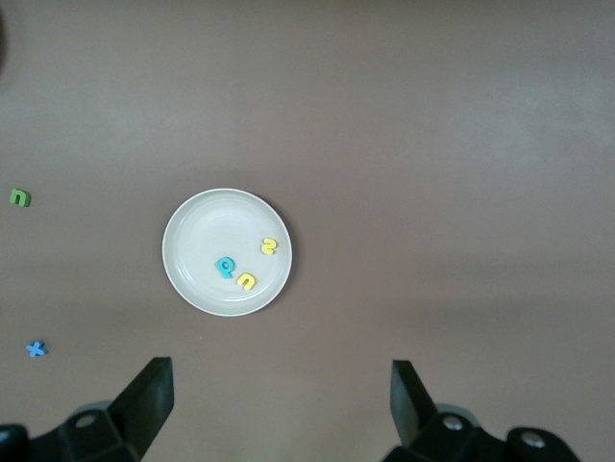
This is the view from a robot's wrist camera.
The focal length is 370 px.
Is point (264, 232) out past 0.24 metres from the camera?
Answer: yep
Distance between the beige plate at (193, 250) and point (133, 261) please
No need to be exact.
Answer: Estimated: 0.10 metres.
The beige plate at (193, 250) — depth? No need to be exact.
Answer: I'd estimate 0.58 metres.
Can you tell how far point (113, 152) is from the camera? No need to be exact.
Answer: I'd say 0.57 metres.
